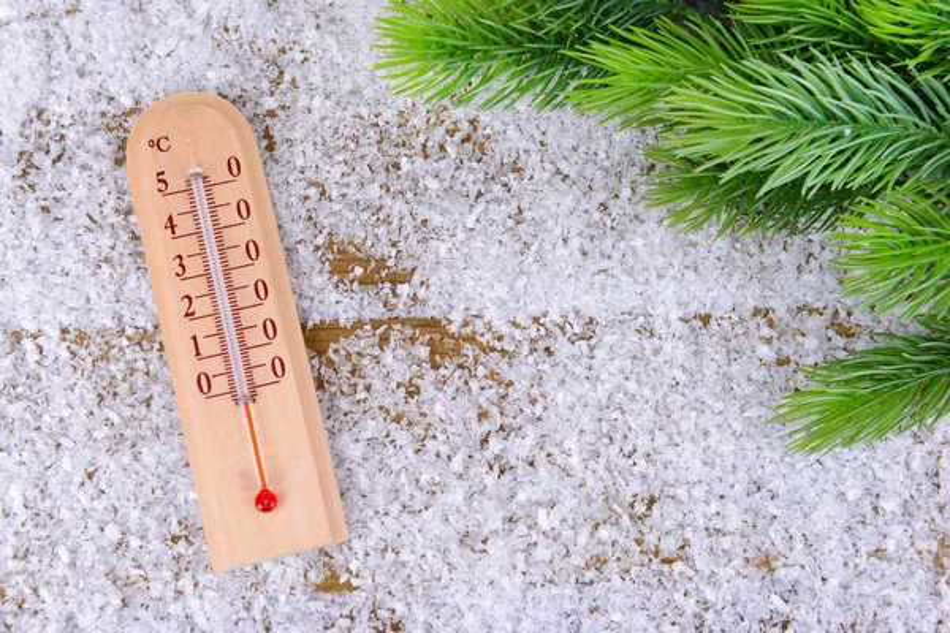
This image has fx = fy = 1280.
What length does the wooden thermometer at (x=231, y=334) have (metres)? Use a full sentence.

From one end to the other, the wooden thermometer at (x=231, y=334) is roughly 0.150 m.

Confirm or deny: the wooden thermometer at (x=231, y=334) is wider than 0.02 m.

yes

